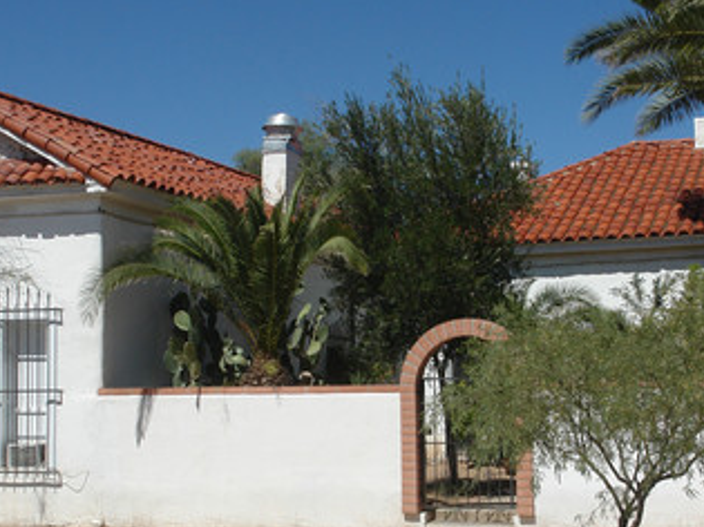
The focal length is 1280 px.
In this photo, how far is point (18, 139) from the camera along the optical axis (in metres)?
18.7

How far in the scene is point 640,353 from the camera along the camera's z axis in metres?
8.80

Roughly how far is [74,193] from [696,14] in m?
8.39

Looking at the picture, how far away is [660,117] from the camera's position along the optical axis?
1726cm

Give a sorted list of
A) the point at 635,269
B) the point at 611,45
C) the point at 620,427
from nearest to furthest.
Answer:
the point at 620,427 → the point at 611,45 → the point at 635,269

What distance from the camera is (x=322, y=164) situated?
1885 centimetres

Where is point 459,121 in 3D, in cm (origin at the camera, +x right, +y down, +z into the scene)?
(150, -196, 1790)

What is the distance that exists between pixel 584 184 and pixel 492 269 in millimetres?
5973

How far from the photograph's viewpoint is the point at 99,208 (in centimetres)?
1758

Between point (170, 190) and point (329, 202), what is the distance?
2669 mm

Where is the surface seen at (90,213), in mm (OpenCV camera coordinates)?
(-3488, -658, 17613)

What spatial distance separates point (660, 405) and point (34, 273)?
11141mm

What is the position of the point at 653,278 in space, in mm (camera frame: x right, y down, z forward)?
(4829, 230, 20273)

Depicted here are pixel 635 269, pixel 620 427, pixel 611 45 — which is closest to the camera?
pixel 620 427

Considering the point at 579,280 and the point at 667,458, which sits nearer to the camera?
the point at 667,458

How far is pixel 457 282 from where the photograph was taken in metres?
17.5

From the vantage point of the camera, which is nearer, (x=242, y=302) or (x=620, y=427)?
(x=620, y=427)

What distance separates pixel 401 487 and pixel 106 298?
16.1ft

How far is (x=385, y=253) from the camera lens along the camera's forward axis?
17.8m

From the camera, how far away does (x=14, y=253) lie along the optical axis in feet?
58.7

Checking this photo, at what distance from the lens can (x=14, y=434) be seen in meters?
17.8

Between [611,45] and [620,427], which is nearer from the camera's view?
[620,427]

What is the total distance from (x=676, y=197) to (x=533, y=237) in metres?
2.85
